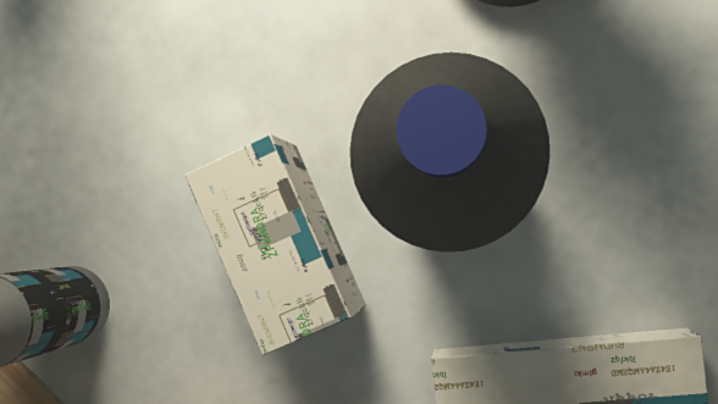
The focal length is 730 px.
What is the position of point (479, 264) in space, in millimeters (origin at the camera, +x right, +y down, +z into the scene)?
(91, 47, 546)

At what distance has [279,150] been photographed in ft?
1.640

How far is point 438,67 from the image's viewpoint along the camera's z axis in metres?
0.302

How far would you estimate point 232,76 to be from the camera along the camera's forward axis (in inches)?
22.82

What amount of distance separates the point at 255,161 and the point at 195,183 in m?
0.044

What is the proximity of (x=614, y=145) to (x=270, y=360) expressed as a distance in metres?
0.308

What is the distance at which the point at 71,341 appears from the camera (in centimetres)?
55.2

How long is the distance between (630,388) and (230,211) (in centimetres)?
30.0

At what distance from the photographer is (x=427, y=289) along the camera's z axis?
0.552 m

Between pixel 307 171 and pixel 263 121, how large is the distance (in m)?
0.053

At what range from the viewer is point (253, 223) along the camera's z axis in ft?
1.632

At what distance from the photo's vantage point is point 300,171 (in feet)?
1.777

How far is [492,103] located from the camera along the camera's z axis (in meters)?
0.280

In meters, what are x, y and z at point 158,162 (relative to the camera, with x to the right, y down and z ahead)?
(-0.159, -0.031, 0.587)
